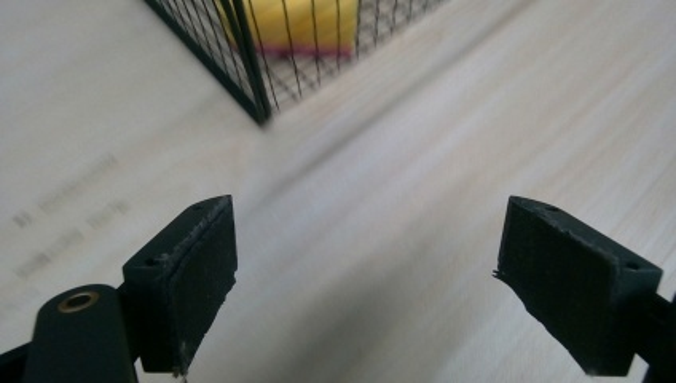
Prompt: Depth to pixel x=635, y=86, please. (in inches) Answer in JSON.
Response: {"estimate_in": 7}

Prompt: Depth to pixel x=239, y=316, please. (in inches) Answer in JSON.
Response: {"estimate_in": 6}

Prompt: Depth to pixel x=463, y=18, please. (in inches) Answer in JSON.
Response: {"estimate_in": 8}

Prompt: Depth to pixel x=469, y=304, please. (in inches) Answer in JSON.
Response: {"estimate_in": 6}

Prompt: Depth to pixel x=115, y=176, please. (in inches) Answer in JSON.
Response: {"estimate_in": 7}

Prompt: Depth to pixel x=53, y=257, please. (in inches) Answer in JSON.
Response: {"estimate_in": 6}

